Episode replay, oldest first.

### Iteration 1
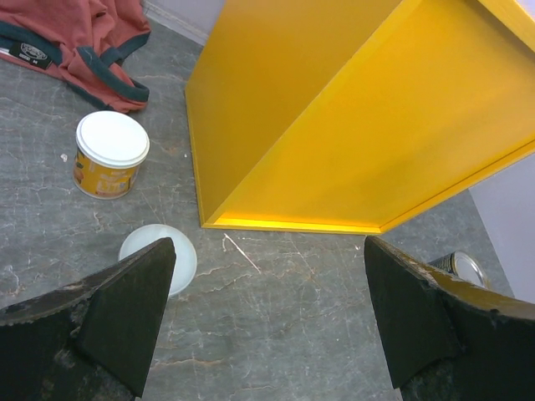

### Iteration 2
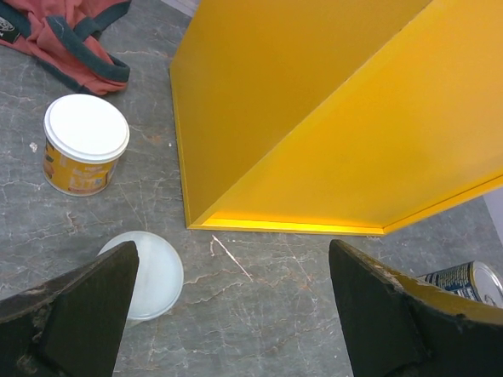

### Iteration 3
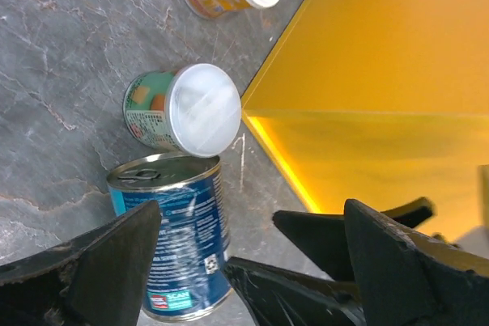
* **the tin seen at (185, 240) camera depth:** 8 inches
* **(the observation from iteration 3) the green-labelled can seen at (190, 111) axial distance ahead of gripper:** 3 inches
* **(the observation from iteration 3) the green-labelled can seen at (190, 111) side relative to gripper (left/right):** Left
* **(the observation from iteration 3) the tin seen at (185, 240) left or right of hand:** Left
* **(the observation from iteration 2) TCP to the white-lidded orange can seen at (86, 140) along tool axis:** 5 inches
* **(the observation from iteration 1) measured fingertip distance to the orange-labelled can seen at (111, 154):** 9 inches
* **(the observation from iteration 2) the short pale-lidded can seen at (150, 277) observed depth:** 10 inches
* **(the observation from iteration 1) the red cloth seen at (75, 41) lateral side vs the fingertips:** Left
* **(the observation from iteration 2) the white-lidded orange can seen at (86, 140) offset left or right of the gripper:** 5 inches left
